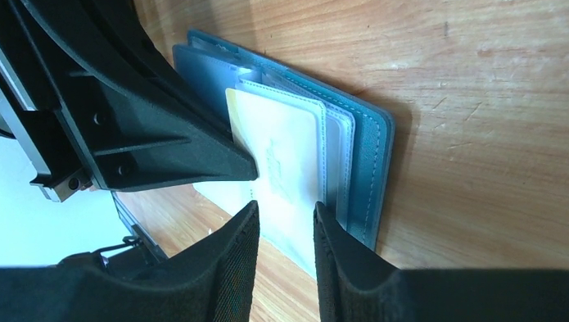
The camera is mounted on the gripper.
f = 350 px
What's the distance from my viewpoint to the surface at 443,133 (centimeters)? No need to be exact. about 10 centimeters
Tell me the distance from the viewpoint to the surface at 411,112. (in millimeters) about 109 millimeters
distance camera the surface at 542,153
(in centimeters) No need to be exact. about 8 centimeters
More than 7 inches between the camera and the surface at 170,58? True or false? true
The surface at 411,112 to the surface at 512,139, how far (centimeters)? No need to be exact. about 3 centimeters
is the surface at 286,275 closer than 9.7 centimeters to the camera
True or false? false
